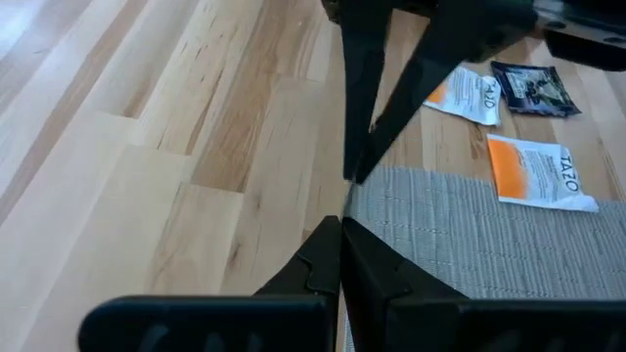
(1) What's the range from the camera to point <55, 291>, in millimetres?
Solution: 175 mm.
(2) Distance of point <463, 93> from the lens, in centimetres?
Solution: 29.5 cm.
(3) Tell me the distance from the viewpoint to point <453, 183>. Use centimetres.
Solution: 24.9 cm.
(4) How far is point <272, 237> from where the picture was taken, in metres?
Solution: 0.208 m.
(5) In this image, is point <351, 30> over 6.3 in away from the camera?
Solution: No.
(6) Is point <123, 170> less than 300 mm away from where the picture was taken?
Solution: Yes.
